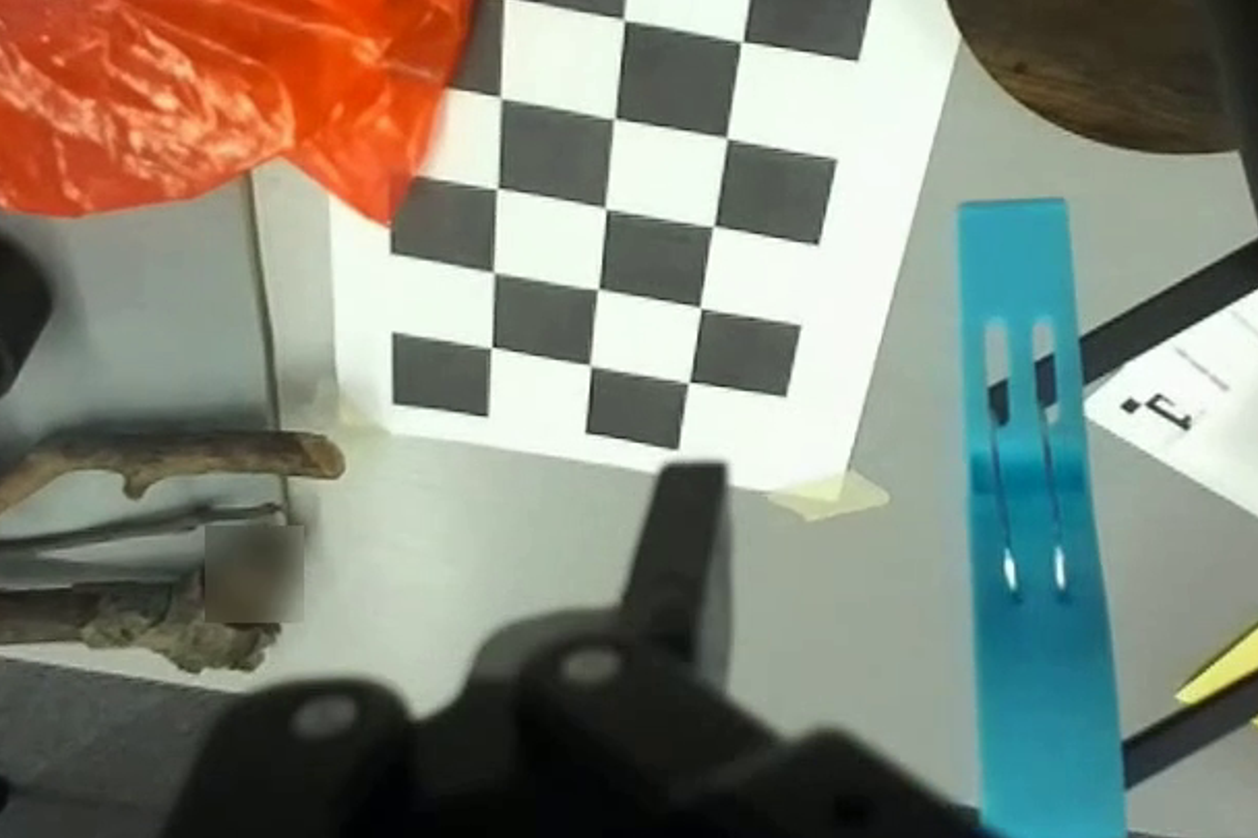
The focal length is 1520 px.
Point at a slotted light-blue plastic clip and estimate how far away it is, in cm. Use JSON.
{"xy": [1047, 685], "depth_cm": 24.5}
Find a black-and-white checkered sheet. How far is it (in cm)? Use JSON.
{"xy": [656, 170], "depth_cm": 55.1}
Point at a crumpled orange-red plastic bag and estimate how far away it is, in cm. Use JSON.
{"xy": [154, 7], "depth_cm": 49.3}
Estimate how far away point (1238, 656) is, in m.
0.701
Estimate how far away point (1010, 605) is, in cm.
25.2
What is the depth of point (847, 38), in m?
0.510
